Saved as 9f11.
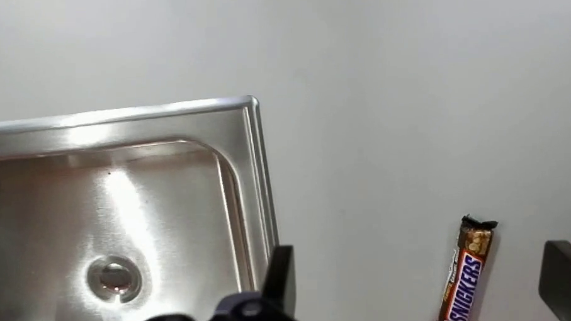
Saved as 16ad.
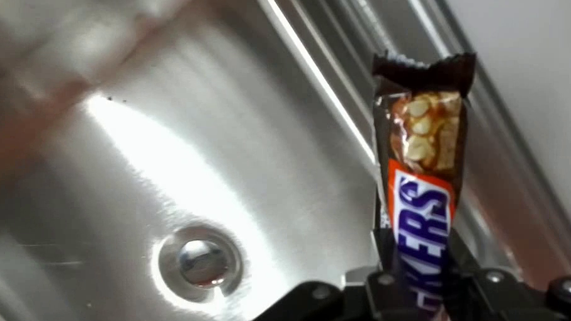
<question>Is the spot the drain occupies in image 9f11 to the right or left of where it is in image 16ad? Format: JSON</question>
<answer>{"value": "left"}</answer>
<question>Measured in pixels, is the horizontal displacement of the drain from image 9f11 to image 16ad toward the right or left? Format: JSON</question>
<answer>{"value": "right"}</answer>
